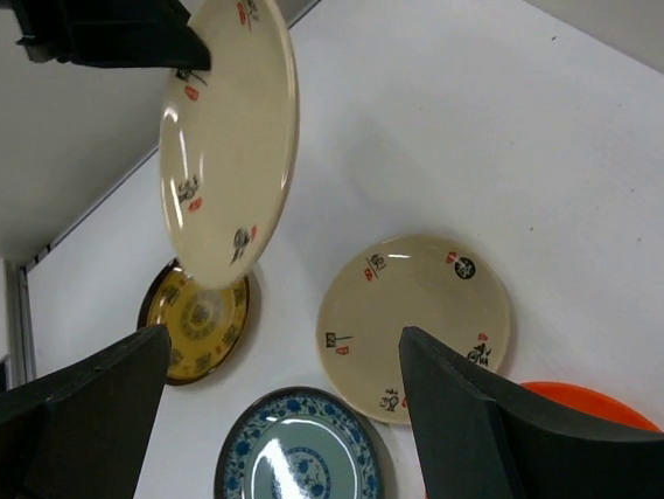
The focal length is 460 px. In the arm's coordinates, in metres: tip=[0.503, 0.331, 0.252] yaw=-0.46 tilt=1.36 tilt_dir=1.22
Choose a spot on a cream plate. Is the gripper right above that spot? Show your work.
Cream plate: pixel (229, 125)
Where the gripper would land: (439, 429)
Gap right in the picture ~ -0.054 m
Gap up in the picture ~ 0.141 m
Picture right, in the arm's axes = (cos(yaw), sin(yaw)) = (cos(-0.46), sin(-0.46)) = (0.896, -0.444)
Picture up, in the arm's axes = (-sin(yaw), cos(yaw)) = (0.444, 0.896)
Move = gap right * picture right + gap up * picture up = -0.054 * (0.896, -0.444) + 0.141 * (0.444, 0.896) = (0.014, 0.150) m
New position = tip + move = (0.503, 0.331) + (0.014, 0.150) = (0.517, 0.481) m
Distance to move = sqrt(0.014**2 + 0.150**2) = 0.151 m
Lined up (within 0.02 m)? 0.151 >= 0.02, so no
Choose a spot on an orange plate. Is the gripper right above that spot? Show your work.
Orange plate: pixel (589, 402)
Where the gripper would land: (439, 429)
Gap right in the picture ~ 0.097 m
Gap up in the picture ~ 0.008 m
Picture right, in the arm's axes = (cos(yaw), sin(yaw)) = (cos(-0.46), sin(-0.46)) = (0.896, -0.444)
Picture up, in the arm's axes = (-sin(yaw), cos(yaw)) = (0.444, 0.896)
Move = gap right * picture right + gap up * picture up = 0.097 * (0.896, -0.444) + 0.008 * (0.444, 0.896) = (0.090, -0.036) m
New position = tip + move = (0.503, 0.331) + (0.090, -0.036) = (0.593, 0.295) m
Distance to move = sqrt(0.090**2 + (-0.036)**2) = 0.097 m
Lined up (within 0.02 m)? 0.097 >= 0.02, so no
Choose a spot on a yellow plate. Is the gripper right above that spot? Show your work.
Yellow plate: pixel (205, 320)
Where the gripper would land: (439, 429)
Gap right in the picture ~ -0.223 m
Gap up in the picture ~ 0.122 m
Picture right, in the arm's axes = (cos(yaw), sin(yaw)) = (cos(-0.46), sin(-0.46)) = (0.896, -0.444)
Picture up, in the arm's axes = (-sin(yaw), cos(yaw)) = (0.444, 0.896)
Move = gap right * picture right + gap up * picture up = -0.223 * (0.896, -0.444) + 0.122 * (0.444, 0.896) = (-0.146, 0.208) m
New position = tip + move = (0.503, 0.331) + (-0.146, 0.208) = (0.357, 0.539) m
Distance to move = sqrt((-0.146)**2 + 0.208**2) = 0.254 m
Lined up (within 0.02 m)? 0.254 >= 0.02, so no
